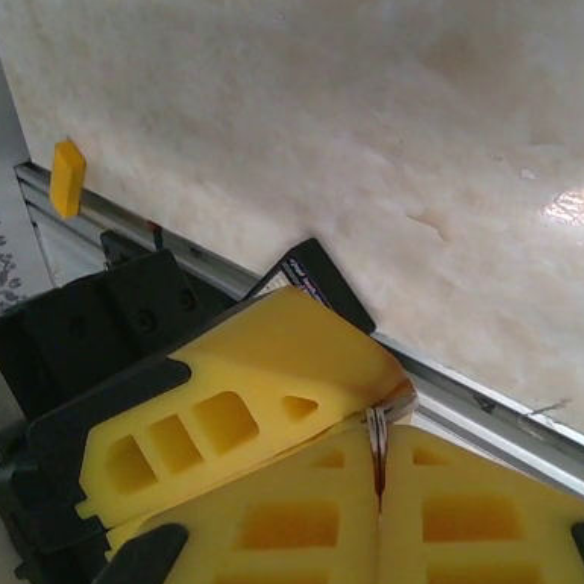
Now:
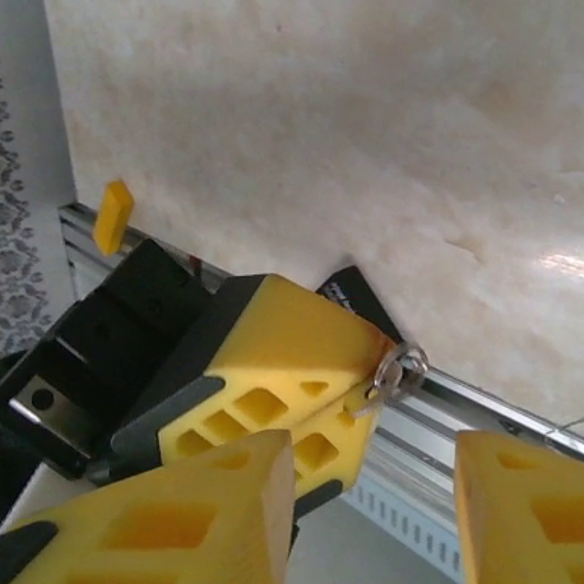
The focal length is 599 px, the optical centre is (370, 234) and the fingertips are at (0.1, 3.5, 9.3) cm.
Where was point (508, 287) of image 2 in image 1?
[476, 267]
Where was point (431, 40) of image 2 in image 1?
out of view
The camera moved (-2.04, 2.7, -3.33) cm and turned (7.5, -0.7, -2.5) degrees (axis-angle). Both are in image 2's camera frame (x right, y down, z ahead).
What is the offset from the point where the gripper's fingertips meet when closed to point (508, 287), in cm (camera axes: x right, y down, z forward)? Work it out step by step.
Match in image 1: (476, 267)
Lens distortion: small
With the camera's turn undone = (476, 267) rotated by (-7.5, 0.7, 2.5) degrees = (482, 352)
Disparity in y = 352 - 287 = 65 px
Pixels from centre = 352 - 234 = 118 px
Depth = (focal length × move down - pixels from centre × move ahead) / disparity = (599 × 2.7 - 118 × (-3.33)) / 65 = (1617.3 - (-392.94)) / 65 = 2010.24 / 65 = 30.9 cm
Right of the camera = (x - centre x) × depth / focal length = (508 - 370) × 30.9 / 599 = 7.1 cm
Down from the camera = (y - centre y) × depth / focal length = (287 - 234) × 30.9 / 599 = 2.7 cm
Offset = (right, down, depth) - fingertips = (7.1, 2.7, 30.9) - (0.1, 3.5, 9.3) = (7.0, -0.8, 21.6) cm
Between the fingers? no
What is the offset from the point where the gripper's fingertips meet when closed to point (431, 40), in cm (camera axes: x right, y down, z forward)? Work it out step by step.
Match in image 1: out of view, so can't triangulate
Depth ≈ 30.5 cm
Right of the camera = (x - centre x) × depth / focal length = (431 - 370) × 30.5 / 599 = 3.1 cm
Down from the camera = (y - centre y) × depth / focal length = (40 - 234) × 30.5 / 599 = -9.9 cm
Offset = (right, down, depth) - fingertips = (3.1, -9.9, 30.5) - (0.1, 3.5, 9.3) = (3.0, -13.4, 21.2) cm
Between the fingers? no
